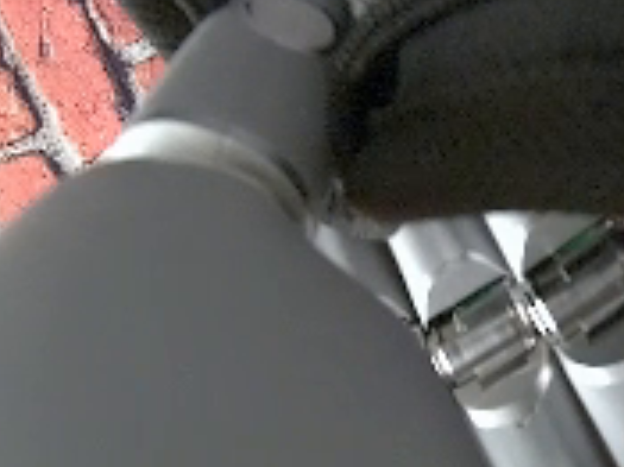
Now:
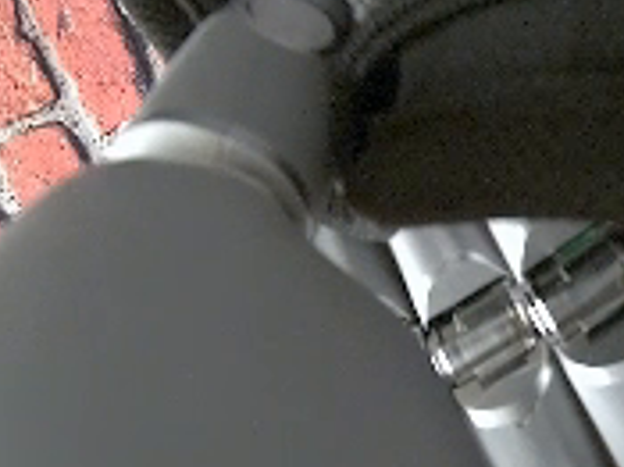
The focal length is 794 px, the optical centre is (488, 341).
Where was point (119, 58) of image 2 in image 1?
[102, 86]
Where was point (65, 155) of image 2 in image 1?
[47, 183]
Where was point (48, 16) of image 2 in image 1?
[28, 44]
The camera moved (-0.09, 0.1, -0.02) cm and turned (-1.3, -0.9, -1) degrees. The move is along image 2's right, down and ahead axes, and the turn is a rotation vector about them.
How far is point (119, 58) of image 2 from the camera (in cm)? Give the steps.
Match in image 1: (102, 86)
Lens distortion: small, but non-square pixels can throw off triangulation
Depth by eye ~ 52.7 cm
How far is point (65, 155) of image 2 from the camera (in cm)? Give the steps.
Match in image 1: (47, 183)
Lens distortion: small, but non-square pixels can throw off triangulation
Depth by eye ~ 54.1 cm
